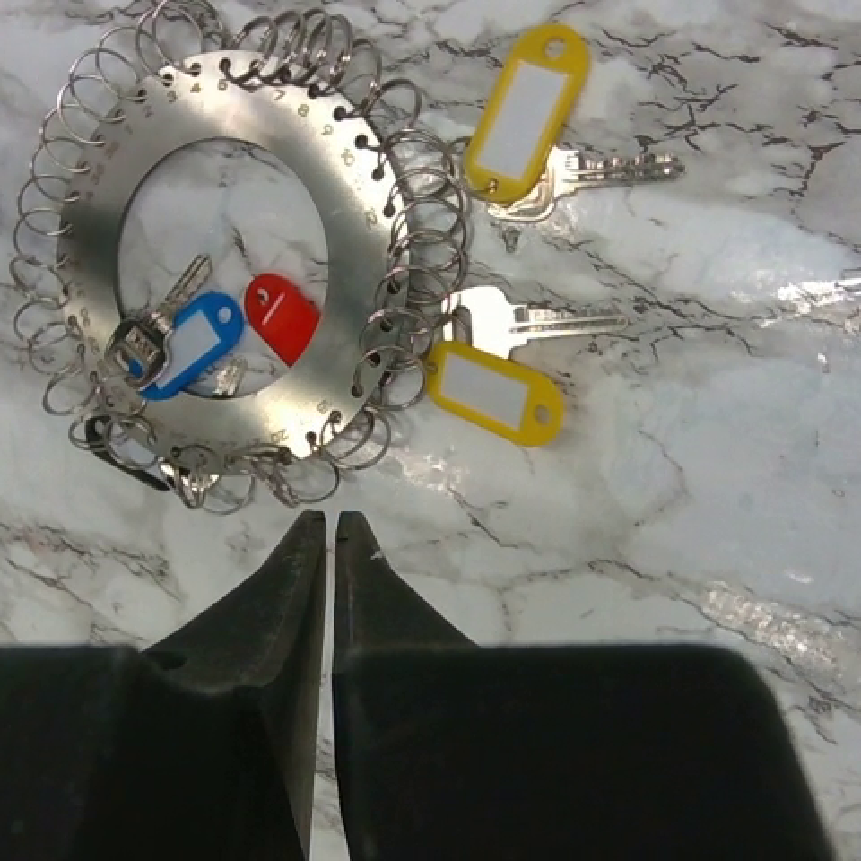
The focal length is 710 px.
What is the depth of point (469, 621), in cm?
23.2
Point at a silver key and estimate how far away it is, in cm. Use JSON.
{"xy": [504, 327], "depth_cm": 21.0}
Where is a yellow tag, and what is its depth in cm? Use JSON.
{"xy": [547, 63], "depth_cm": 19.3}
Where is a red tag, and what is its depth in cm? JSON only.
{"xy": [286, 318], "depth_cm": 23.4}
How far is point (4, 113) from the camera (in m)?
0.266
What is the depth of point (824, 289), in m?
0.180
